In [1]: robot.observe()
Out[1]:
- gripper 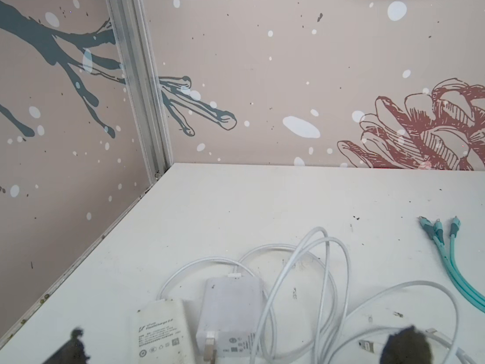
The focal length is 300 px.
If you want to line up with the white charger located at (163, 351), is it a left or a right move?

left

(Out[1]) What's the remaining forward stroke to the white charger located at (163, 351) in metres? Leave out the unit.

0.078

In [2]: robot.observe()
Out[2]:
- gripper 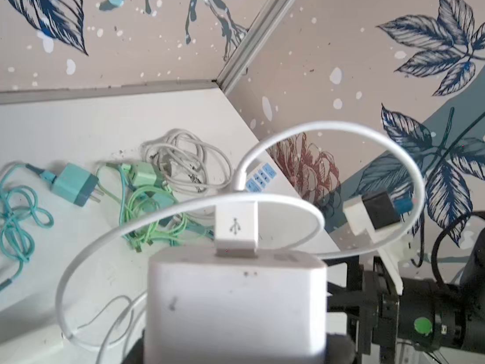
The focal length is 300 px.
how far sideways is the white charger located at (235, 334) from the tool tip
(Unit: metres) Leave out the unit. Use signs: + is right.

0.002

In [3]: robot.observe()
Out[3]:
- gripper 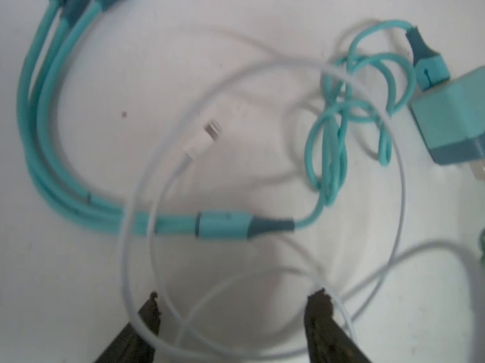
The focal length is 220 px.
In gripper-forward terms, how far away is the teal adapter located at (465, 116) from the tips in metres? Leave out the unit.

0.065

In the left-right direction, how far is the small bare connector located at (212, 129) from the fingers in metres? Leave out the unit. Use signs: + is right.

-0.008

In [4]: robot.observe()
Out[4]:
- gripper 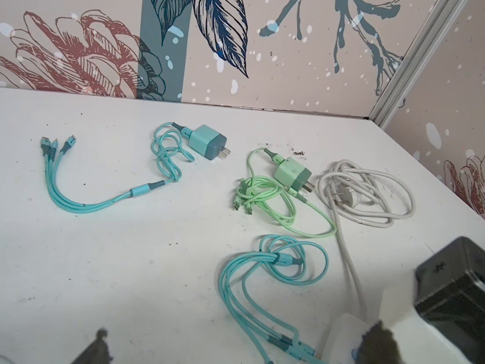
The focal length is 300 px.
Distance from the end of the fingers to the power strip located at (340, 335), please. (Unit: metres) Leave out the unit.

0.252

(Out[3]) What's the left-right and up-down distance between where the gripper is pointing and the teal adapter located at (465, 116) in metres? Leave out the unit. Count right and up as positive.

(0.136, 0.065)

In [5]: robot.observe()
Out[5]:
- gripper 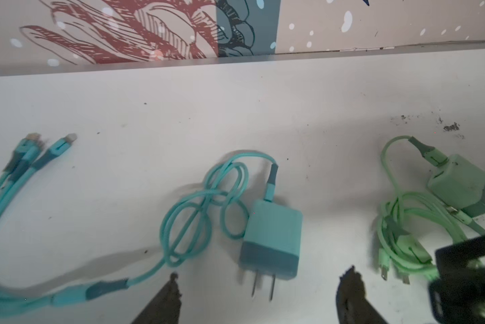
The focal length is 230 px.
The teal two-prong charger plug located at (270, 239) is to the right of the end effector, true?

yes

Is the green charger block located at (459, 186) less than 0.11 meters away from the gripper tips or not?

no

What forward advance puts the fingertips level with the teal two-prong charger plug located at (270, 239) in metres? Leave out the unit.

0.061

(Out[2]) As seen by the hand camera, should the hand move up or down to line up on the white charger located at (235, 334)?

up

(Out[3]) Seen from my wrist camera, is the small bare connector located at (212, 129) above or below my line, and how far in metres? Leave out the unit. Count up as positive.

0.061

